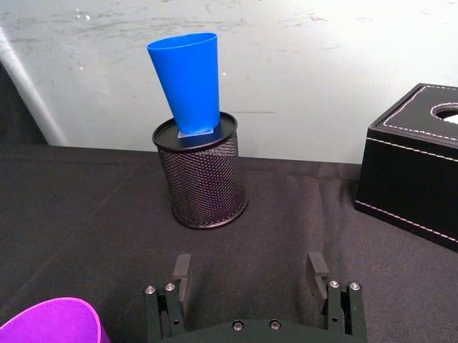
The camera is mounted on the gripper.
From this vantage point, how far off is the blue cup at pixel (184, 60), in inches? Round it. 9 in
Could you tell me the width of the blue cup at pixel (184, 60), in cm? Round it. 5 cm
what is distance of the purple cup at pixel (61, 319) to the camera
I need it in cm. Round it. 17 cm
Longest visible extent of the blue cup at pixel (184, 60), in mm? 94 mm
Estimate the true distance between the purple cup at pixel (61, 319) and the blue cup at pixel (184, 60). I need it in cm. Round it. 20 cm
